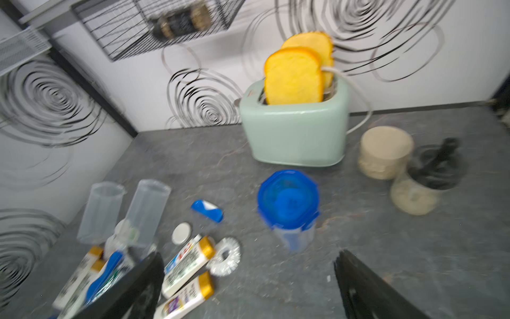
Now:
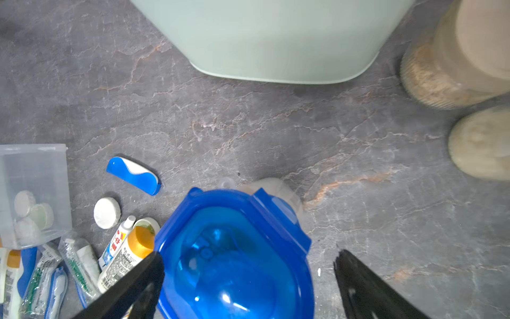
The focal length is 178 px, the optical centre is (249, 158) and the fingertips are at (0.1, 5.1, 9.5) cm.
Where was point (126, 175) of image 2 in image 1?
[202, 210]
